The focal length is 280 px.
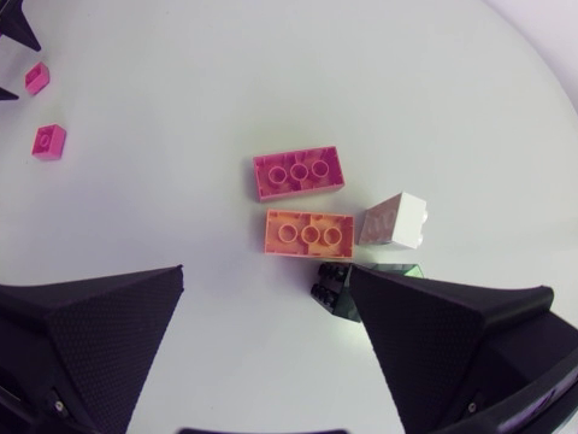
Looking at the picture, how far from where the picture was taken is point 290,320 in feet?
0.663

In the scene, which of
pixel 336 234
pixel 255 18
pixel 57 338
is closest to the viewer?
pixel 57 338

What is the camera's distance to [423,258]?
21.7cm

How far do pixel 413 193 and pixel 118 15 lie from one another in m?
0.414

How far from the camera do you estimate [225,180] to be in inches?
8.43

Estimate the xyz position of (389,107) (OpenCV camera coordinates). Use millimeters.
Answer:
(98, -103, 236)

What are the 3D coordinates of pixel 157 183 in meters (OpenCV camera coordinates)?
(-0.110, -0.027, 0.209)

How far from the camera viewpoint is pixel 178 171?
21.2cm

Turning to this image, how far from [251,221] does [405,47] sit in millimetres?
260

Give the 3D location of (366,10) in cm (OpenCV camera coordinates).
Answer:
(10.2, -25.2, 25.8)

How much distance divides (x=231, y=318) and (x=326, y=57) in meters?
0.255

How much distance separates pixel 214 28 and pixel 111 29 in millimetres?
148

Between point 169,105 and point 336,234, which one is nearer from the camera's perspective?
point 336,234

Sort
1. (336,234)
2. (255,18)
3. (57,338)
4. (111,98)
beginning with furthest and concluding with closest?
1. (255,18)
2. (111,98)
3. (336,234)
4. (57,338)

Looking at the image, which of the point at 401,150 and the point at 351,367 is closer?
the point at 351,367

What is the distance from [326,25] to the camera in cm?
24.8

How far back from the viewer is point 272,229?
0.193m

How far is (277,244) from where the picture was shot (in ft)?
0.625

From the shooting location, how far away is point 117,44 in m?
0.228

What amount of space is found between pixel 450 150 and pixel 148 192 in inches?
11.24

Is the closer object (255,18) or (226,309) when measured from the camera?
(226,309)

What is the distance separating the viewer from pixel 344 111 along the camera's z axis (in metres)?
0.231

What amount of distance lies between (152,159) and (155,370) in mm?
183
